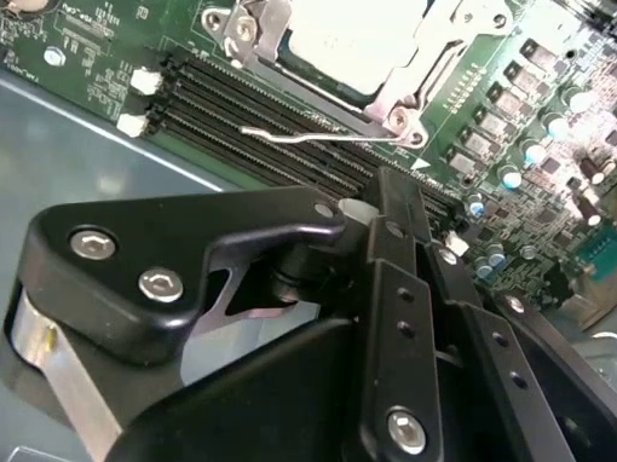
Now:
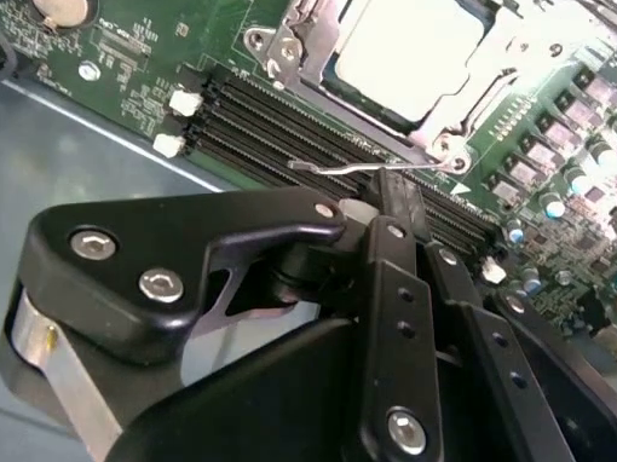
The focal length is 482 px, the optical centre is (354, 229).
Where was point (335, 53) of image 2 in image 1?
[288, 30]
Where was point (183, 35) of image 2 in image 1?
[143, 18]
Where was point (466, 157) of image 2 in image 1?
[423, 132]
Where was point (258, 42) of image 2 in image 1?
[215, 23]
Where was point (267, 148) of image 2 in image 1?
[229, 127]
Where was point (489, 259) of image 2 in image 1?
[451, 233]
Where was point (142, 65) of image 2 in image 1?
[105, 49]
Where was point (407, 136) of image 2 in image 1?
[363, 110]
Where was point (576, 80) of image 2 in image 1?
[522, 50]
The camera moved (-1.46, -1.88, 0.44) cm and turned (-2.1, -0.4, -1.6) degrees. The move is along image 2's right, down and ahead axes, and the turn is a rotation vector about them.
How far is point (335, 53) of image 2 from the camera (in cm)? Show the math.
In image 1: (288, 30)
Lens distortion: small
Corrected for the turn = (288, 30) rotated by (2.1, 0.4, 1.6) degrees = (296, 7)
Disparity in y = 7 − 53 = -46 px
Pixels from centre = 7 − 229 = -222 px
Depth = (focal length × move down − pixels from centre × move ahead) / disparity = (482 × (-1.88) − (-222) × 0.44) / (-46) = (-906.16 − (-97.68)) / (-46) = -808.48 / (-46) = 17.6 cm
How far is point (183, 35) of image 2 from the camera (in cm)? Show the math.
In image 1: (143, 18)
Lens distortion: small
Corrected for the turn = (143, 18) rotated by (2.1, 0.4, 1.6) degrees = (150, -9)
Disparity in y = -9 − 35 = -44 px
Pixels from centre = -9 − 229 = -238 px
Depth = (focal length × move down − pixels from centre × move ahead) / disparity = (482 × (-1.88) − (-238) × 0.44) / (-44) = (-906.16 − (-104.72)) / (-44) = -801.44 / (-44) = 18.2 cm
